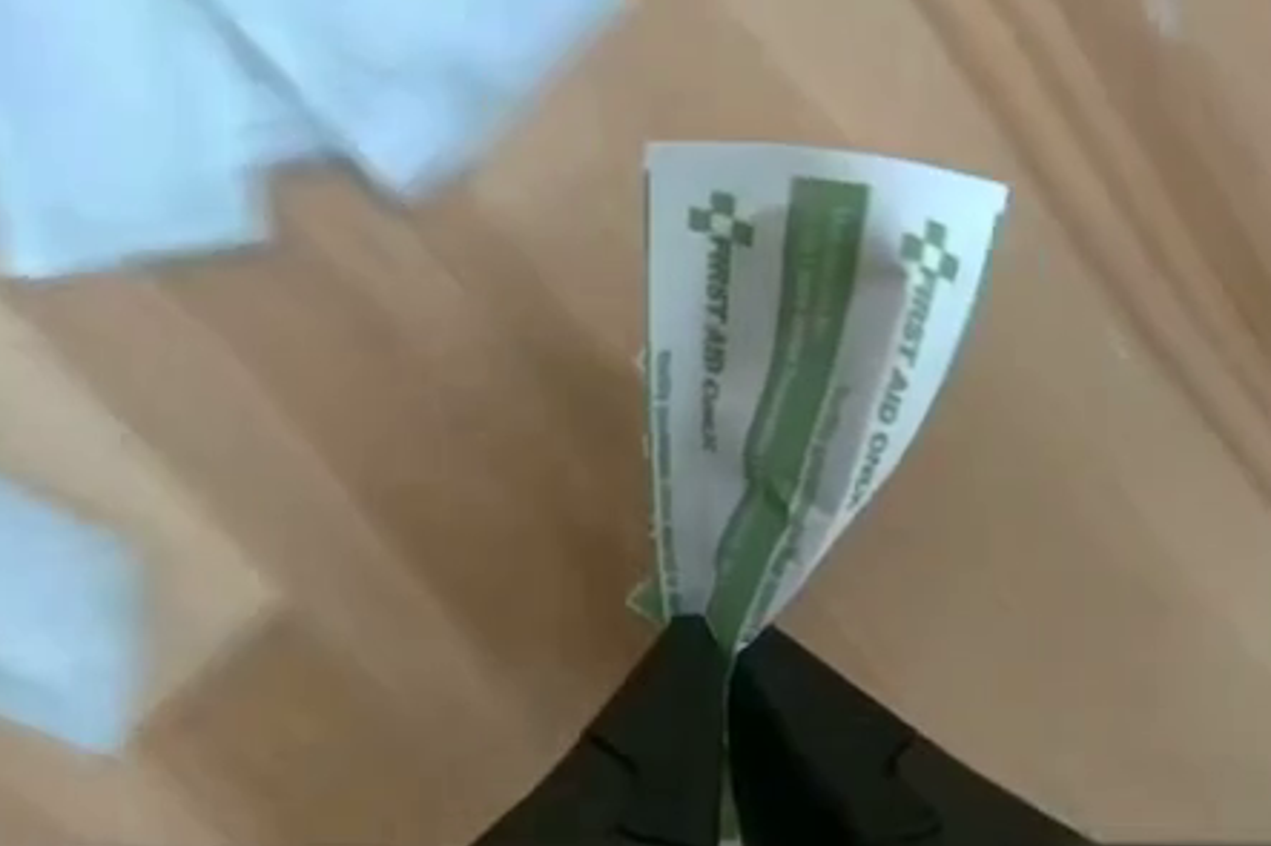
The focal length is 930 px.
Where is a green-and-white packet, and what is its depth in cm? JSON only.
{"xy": [819, 245], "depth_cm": 9.9}
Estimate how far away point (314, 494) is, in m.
0.131
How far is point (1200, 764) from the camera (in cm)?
13.0
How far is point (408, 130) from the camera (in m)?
0.115
